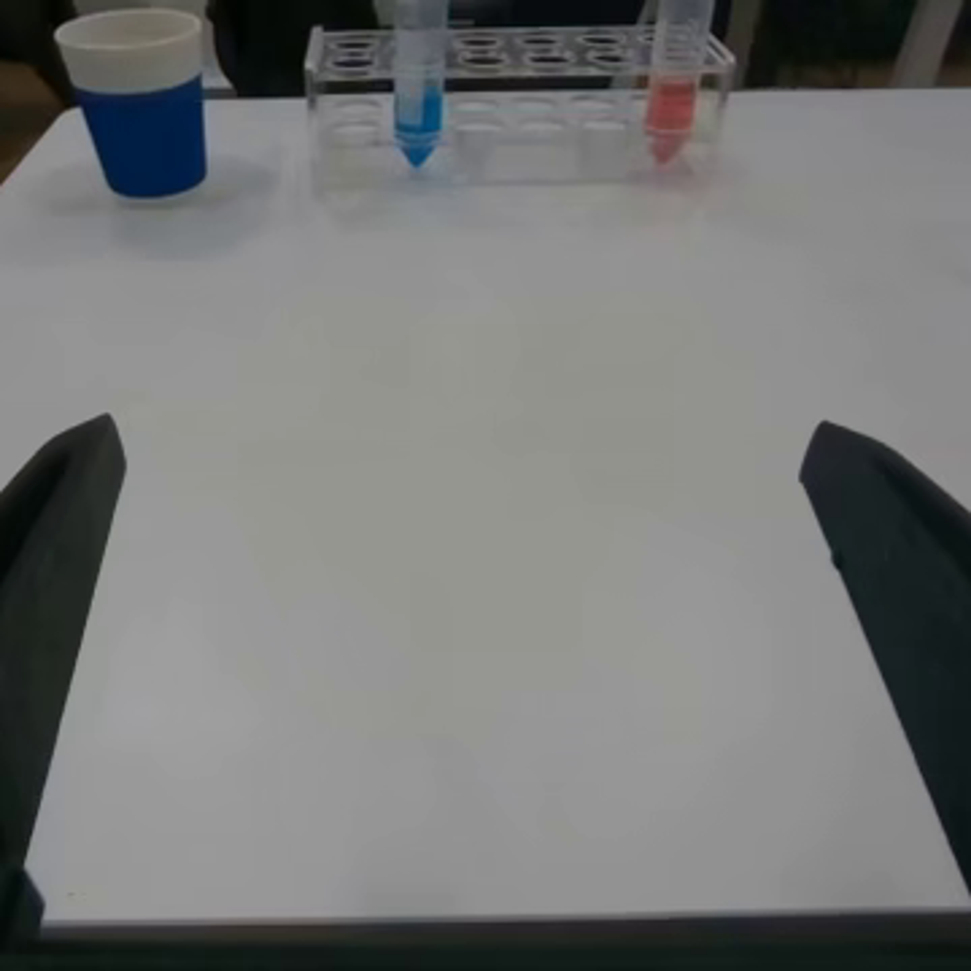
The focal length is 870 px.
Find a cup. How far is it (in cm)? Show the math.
Location: (130, 49)
Endpoints: (82, 106), (200, 101)
Size in the image = sqrt((200 - 82)^2 + (106 - 101)^2) = 118 px
Physical size ≈ 6.3 cm
Distance = focal length * physical size / size in the image = 870 * 6.3 / 118 = 46.4 cm
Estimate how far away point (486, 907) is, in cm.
21.4
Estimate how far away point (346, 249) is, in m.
0.463
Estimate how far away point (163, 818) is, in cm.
23.2
